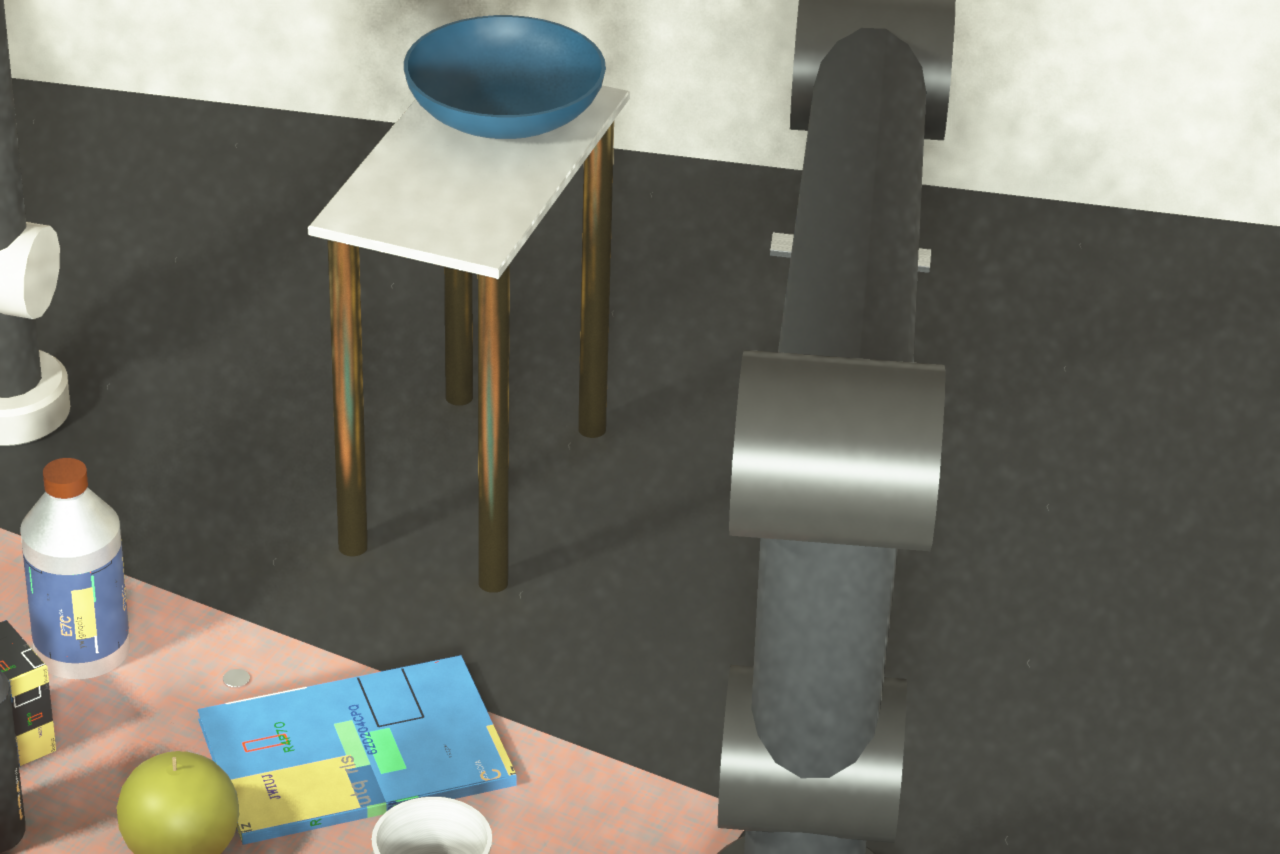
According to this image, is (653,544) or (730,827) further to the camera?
(653,544)

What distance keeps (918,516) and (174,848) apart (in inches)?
24.93

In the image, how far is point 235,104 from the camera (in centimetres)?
297.5

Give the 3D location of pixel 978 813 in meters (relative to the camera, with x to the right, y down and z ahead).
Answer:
(0.234, 0.267, 2.244)

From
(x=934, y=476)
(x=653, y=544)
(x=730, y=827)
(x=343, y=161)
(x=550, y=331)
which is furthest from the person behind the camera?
(x=343, y=161)

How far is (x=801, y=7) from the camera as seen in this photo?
2308 mm

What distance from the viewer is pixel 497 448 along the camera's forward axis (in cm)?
234.2

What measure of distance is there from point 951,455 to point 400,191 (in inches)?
20.91

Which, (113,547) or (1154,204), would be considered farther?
(1154,204)

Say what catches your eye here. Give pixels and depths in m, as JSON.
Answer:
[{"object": "coin", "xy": [236, 678], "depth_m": 2.331}, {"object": "bowl", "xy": [504, 75], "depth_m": 2.427}]

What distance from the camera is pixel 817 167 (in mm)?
2097

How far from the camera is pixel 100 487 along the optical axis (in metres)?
2.511

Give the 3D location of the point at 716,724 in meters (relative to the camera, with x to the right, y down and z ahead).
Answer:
(0.054, 0.211, 2.310)

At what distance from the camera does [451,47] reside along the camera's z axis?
2.421 metres

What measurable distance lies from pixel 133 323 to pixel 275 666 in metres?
0.457

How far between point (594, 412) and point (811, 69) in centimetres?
39.2

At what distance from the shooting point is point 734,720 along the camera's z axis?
201.0 centimetres

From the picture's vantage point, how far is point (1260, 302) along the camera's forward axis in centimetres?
276.0
